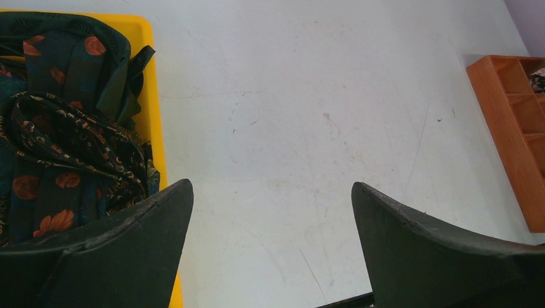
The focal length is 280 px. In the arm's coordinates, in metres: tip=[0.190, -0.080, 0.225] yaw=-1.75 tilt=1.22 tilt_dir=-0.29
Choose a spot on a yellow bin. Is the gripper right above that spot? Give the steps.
Yellow bin: at (146, 38)
Going straight down, the gripper lands at: (224, 221)
Offset right in the picture ≈ -0.110 m
Offset up in the picture ≈ 0.202 m
Picture right, in the arm's axes = (cos(yaw), sin(yaw)) = (cos(-1.75), sin(-1.75)) = (-0.178, -0.984)
Picture up, in the arm's axes = (-sin(yaw), cos(yaw)) = (0.984, -0.178)
Move = offset right * picture right + offset up * picture up = -0.110 * (-0.178, -0.984) + 0.202 * (0.984, -0.178) = (0.218, 0.072) m
New position = tip + move = (0.190, -0.080) + (0.218, 0.072) = (0.408, -0.008) m
Length of the move = sqrt(0.218^2 + 0.072^2) = 0.230 m
Lined up (within 0.02 m)? 0.230 >= 0.02, so no
